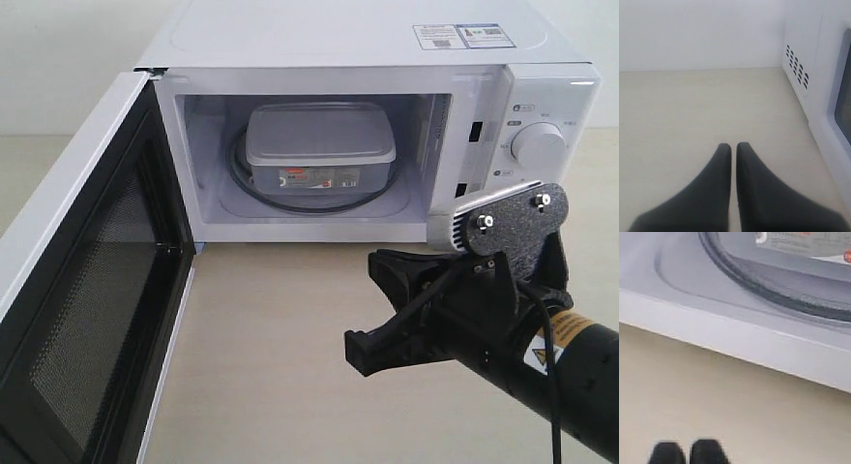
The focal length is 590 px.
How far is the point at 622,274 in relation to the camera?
15.41 inches

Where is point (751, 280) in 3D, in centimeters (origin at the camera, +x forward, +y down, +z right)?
(36.1, -4.1, 1.0)

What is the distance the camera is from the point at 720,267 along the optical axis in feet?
1.237

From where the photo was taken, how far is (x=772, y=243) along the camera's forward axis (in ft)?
1.137

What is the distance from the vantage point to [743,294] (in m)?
0.361

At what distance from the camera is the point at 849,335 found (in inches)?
12.77

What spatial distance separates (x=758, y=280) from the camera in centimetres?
36.2

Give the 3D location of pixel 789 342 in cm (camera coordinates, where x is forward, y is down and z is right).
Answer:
(33.2, -0.3, 3.0)

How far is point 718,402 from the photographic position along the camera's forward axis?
1.203 ft

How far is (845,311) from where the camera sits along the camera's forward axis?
329 millimetres

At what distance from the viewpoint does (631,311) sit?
0.387 meters
